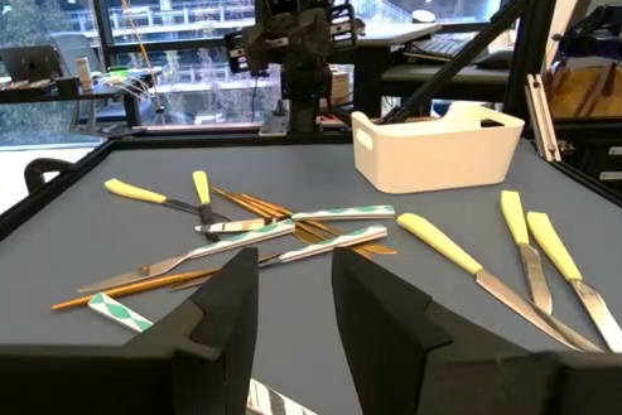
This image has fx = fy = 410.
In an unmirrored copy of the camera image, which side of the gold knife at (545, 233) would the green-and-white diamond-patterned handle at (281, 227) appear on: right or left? Left
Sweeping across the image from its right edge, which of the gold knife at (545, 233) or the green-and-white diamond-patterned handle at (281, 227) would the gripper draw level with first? The gold knife
